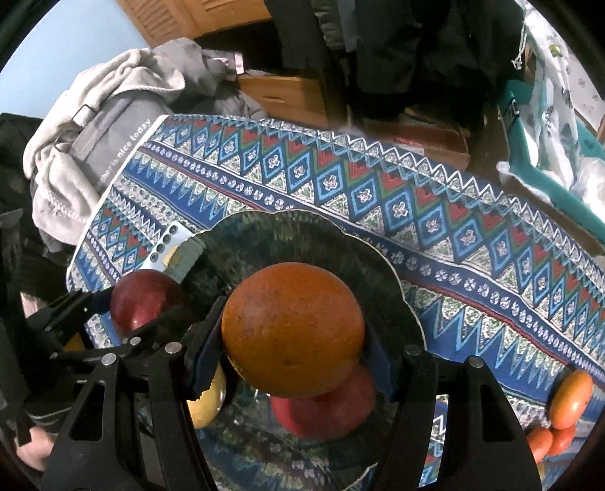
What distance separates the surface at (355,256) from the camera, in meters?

Roughly 0.158 meters from the viewpoint.

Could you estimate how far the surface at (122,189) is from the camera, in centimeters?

I'd estimate 32.2 centimeters.

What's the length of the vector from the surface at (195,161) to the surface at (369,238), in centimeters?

Just about 25.5 centimeters.

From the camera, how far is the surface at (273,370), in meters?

It's 0.079 meters away.

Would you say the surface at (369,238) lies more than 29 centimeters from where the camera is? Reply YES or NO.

NO

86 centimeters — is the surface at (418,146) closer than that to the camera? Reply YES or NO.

YES

